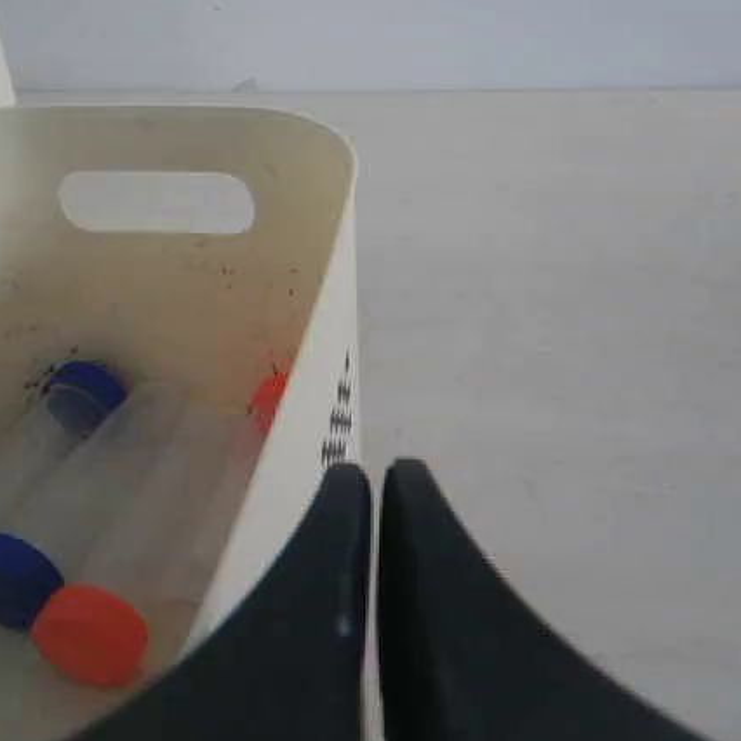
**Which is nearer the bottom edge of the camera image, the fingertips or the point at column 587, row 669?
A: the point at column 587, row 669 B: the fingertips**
A

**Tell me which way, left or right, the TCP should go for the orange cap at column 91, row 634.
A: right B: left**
B

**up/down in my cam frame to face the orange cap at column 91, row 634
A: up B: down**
B

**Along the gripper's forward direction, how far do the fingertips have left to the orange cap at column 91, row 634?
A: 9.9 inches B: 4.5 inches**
B

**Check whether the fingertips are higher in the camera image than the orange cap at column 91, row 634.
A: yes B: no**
A

